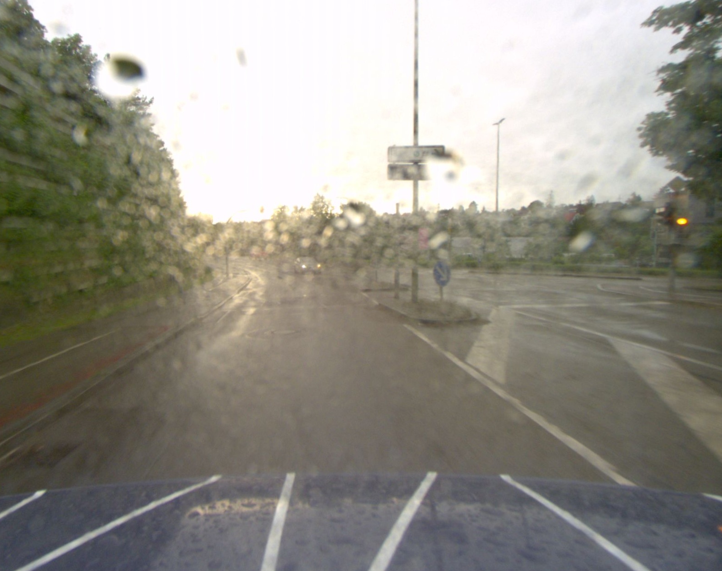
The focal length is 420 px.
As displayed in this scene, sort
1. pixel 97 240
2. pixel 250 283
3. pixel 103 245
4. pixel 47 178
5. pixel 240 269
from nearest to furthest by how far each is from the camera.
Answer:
pixel 47 178 → pixel 97 240 → pixel 103 245 → pixel 250 283 → pixel 240 269

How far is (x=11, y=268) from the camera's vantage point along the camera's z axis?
26.1ft

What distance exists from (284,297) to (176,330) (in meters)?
8.69

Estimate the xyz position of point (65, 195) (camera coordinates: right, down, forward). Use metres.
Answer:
(-9.25, -2.77, 11.57)

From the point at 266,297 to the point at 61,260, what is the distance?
8194 mm

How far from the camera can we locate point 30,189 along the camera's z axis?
9.81 metres

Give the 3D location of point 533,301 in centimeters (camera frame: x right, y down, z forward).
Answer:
(556, 49, 1521)

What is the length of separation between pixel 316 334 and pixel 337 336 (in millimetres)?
577

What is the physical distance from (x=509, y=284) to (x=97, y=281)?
61.6 feet

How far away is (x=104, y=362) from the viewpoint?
6062 mm

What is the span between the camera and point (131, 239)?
17.3m

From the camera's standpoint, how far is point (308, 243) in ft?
207

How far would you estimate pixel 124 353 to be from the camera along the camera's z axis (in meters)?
6.72

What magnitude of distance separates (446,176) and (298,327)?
585cm

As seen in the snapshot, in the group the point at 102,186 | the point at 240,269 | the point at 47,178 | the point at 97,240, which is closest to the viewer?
the point at 47,178

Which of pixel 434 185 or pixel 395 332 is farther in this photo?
pixel 434 185

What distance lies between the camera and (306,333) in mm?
9206

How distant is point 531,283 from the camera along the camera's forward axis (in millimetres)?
24572

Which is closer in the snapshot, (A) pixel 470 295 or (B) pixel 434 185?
(B) pixel 434 185

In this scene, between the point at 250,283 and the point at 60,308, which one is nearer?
the point at 60,308

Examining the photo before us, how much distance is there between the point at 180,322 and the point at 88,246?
192 inches

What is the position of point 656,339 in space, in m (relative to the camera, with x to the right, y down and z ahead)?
(5.33, 0.96, 8.86)

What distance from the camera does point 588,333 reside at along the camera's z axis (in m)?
9.23
